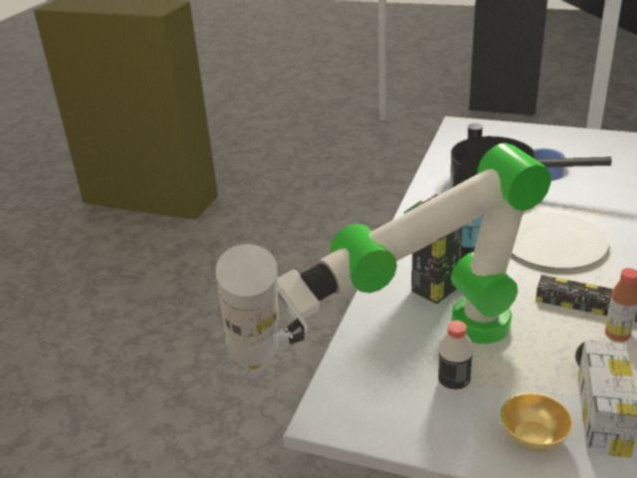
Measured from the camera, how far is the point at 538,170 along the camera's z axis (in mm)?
1217

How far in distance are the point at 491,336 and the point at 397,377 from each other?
0.640ft

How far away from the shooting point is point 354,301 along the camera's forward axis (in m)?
1.505

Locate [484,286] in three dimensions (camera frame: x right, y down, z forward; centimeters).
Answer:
(29.2, 8.3, 130.8)

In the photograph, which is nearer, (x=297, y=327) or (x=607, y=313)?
(x=297, y=327)

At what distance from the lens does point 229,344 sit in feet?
3.949

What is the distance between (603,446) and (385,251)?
1.468 ft

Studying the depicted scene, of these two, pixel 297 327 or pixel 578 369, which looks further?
pixel 578 369

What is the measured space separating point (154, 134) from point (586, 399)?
225.7 cm

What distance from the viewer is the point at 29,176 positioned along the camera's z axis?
143.45 inches

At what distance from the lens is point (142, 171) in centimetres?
315.9

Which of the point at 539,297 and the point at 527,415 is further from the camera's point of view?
the point at 539,297

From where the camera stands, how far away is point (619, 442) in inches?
44.18

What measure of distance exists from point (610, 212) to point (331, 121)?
7.920 ft

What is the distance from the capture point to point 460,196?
4.063 feet

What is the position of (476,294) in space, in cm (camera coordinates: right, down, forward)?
(28.0, 9.8, 132.0)

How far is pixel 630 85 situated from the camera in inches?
165.82
